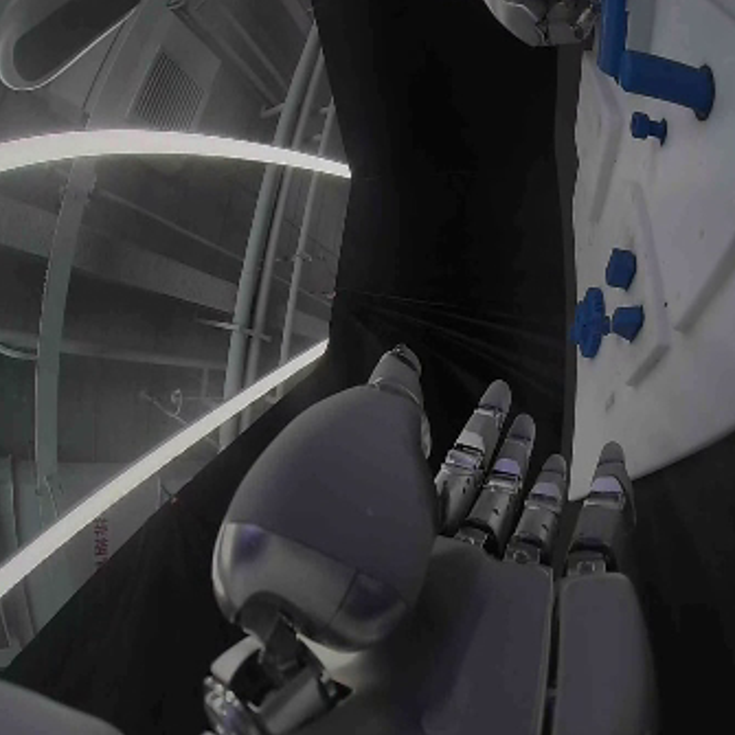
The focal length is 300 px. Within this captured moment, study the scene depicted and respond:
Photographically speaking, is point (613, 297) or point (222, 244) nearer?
point (613, 297)

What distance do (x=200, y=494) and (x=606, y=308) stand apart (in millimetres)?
1093

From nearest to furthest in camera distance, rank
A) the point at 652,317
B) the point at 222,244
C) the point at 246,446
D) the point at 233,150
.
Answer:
the point at 652,317 → the point at 246,446 → the point at 233,150 → the point at 222,244

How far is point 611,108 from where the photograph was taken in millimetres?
157

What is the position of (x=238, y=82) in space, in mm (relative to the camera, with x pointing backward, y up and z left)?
(-2230, 2144, 1276)

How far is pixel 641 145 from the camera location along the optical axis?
0.391 ft

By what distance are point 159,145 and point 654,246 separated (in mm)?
1853

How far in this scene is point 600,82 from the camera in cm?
17.1

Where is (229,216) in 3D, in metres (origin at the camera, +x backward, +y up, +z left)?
(-2.376, 1.054, 1.230)

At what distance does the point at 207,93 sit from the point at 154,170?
2.558ft

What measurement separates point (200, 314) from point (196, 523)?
1932mm

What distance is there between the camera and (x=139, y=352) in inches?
77.11

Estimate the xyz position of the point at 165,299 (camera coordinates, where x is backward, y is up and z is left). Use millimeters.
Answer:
(-2068, 420, 1602)

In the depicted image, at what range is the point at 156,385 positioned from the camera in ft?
7.159

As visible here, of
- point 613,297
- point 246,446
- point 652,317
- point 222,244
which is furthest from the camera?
point 222,244

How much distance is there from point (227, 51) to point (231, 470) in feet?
9.398

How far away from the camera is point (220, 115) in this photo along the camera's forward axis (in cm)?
219.4

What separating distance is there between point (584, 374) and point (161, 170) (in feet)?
8.781

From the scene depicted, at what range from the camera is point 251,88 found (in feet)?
7.690

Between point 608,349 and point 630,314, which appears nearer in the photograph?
point 630,314

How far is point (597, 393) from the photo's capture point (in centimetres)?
20.6

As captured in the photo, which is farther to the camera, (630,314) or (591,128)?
(591,128)

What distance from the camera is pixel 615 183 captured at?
0.577 ft
